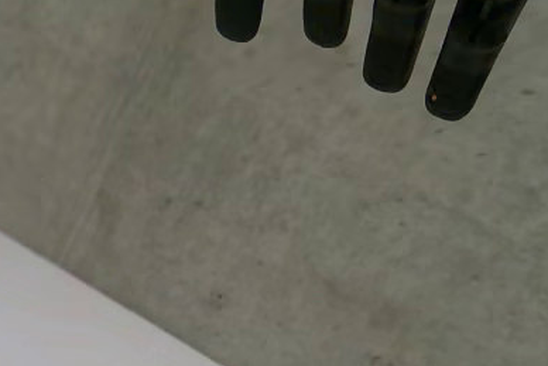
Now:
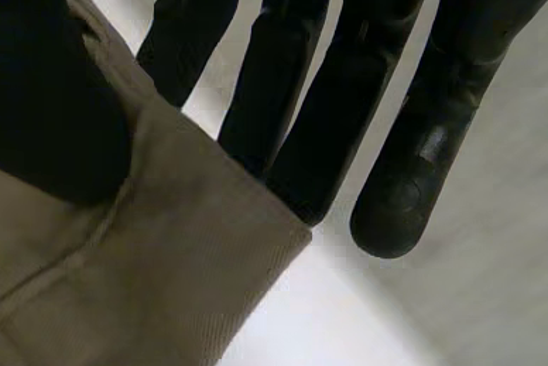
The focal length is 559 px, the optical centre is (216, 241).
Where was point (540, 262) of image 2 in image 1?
[285, 289]
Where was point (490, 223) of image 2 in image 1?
[245, 274]
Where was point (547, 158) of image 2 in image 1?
[263, 219]
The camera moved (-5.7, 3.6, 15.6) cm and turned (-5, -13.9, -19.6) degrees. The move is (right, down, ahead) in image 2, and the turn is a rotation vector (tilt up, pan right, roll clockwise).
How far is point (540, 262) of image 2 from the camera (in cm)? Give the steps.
Match in image 1: (285, 289)
Lens distortion: small
Without the rotation = (285, 289) rotated by (5, 13.9, 19.6) degrees = (413, 287)
Parallax in x = 413 - 540 = -127 px
Pixels from centre = 413 - 216 = 197 px
Depth = (focal length * move right - pixels from centre * move ahead) / parallax = (559 * (-5.7) - 197 * 15.6) / (-127) = (-3186.3 - 3073.2) / (-127) = -6259.5 / (-127) = 49.3 cm
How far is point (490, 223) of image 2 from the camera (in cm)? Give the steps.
Match in image 1: (245, 274)
Lens distortion: small
Without the rotation = (245, 274) rotated by (5, 13.9, 19.6) degrees = (378, 258)
Parallax in x = 378 - 490 = -112 px
Pixels from centre = 378 - 216 = 162 px
Depth = (focal length * move right - pixels from centre * move ahead) / parallax = (559 * (-5.7) - 162 * 15.6) / (-112) = (-3186.3 - 2527.2) / (-112) = -5713.5 / (-112) = 51.0 cm
